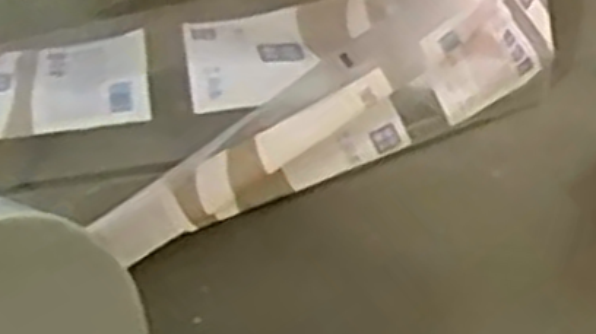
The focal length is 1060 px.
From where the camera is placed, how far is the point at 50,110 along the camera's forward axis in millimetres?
794

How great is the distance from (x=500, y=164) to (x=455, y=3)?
0.14m

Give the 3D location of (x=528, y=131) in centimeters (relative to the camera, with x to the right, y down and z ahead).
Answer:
(17.6, -2.6, 79.4)

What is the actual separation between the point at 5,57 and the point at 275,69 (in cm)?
20.3

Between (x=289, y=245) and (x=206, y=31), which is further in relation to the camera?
(x=206, y=31)

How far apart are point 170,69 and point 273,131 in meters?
0.15

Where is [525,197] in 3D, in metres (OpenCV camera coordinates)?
(0.168, 0.023, 0.771)

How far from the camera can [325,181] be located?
0.78 meters

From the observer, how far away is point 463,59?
0.75 metres

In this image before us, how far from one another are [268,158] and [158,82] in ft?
0.47

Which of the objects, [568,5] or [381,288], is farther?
[568,5]

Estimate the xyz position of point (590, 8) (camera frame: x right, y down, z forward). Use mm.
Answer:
(236, -128, 827)

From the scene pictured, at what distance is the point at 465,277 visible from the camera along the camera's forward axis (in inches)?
29.50

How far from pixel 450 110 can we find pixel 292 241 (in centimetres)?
15.0

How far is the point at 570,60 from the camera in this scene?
80.7 centimetres

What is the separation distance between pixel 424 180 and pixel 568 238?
0.376 ft

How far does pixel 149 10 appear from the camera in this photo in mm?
886

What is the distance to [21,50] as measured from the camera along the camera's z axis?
33.46 inches

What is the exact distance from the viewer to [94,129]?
2.594 feet

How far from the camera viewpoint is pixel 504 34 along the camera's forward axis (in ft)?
2.45

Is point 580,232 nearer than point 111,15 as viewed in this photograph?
Yes
